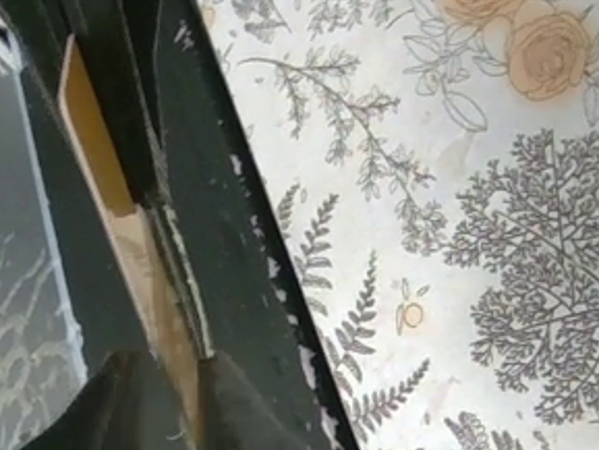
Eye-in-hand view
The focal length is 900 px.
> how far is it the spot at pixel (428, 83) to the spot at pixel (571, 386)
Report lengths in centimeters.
My estimate is 11.1 centimeters.
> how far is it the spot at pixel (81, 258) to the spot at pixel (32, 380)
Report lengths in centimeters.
My estimate is 7.0 centimeters.
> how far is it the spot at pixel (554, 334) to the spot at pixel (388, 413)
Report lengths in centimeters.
My estimate is 6.2 centimeters.
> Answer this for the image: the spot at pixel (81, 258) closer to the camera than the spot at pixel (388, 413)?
no
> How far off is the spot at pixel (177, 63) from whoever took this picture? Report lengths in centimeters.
It's roughly 40.6 centimeters from the lens.
